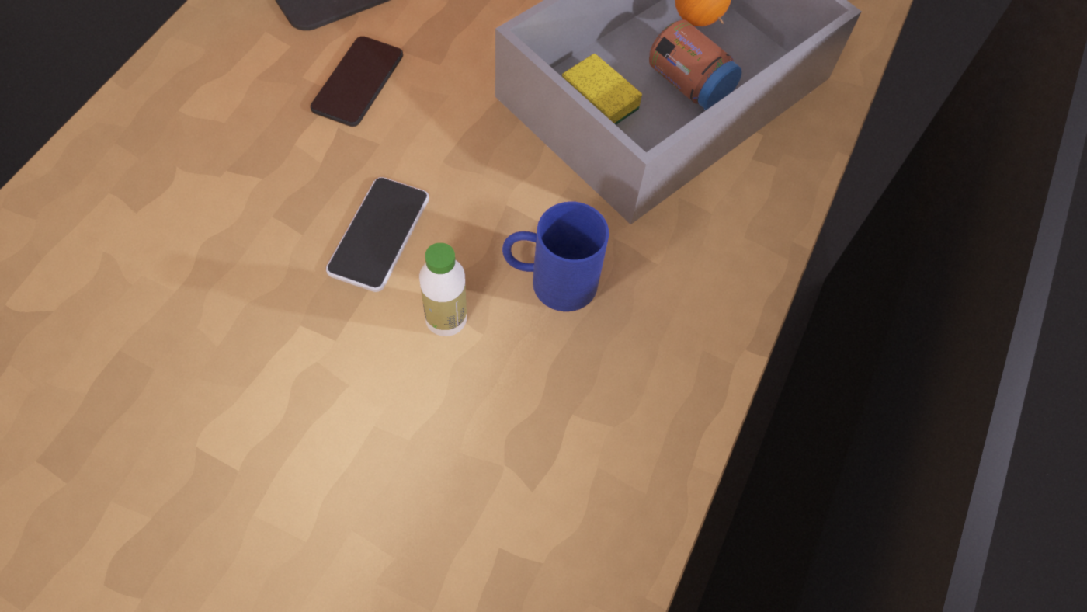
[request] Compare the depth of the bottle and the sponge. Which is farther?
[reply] the sponge
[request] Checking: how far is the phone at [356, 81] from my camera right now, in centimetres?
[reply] 114.8 cm
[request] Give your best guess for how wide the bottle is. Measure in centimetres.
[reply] 4.5 cm
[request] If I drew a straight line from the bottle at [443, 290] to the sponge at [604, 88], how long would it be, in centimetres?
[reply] 39.5 cm
